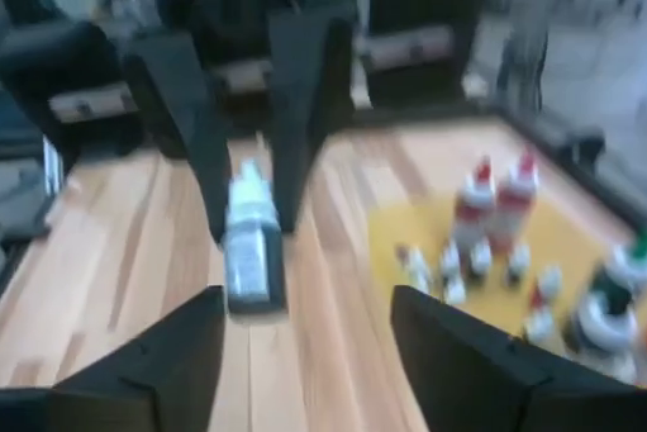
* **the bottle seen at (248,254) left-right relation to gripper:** Left
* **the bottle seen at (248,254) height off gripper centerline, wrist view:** Up: 0.9 centimeters
